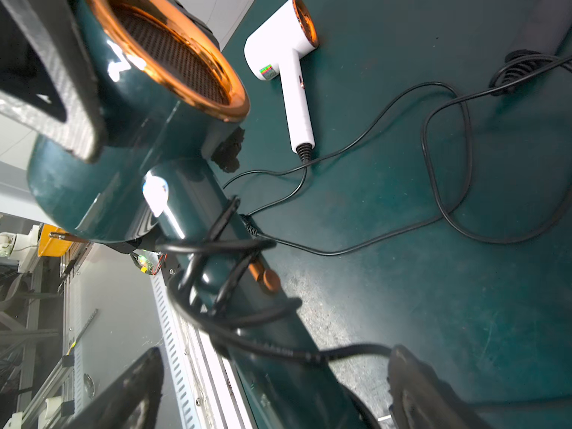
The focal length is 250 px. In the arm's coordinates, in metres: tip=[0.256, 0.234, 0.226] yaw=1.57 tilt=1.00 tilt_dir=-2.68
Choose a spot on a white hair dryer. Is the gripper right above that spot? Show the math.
White hair dryer: pixel (284, 39)
Going straight down, the gripper lands at: (395, 343)
Error right in the picture ≈ -0.085 m
Error up in the picture ≈ 0.414 m
Picture right, in the arm's axes = (cos(yaw), sin(yaw)) = (cos(1.57), sin(1.57)) = (0.001, 1.000)
Picture up, in the arm's axes = (-sin(yaw), cos(yaw)) = (-1.000, 0.001)
Move = error right × picture right + error up × picture up = -0.085 × (0.001, 1.000) + 0.414 × (-1.000, 0.001) = (-0.414, -0.085) m
Target = tip + move = (0.256, 0.234) + (-0.414, -0.085) = (-0.158, 0.149) m
Length of the move = √((-0.414)² + (-0.085)²) = 0.423 m
Lined up (within 0.02 m)? 0.423 ≥ 0.02, so no
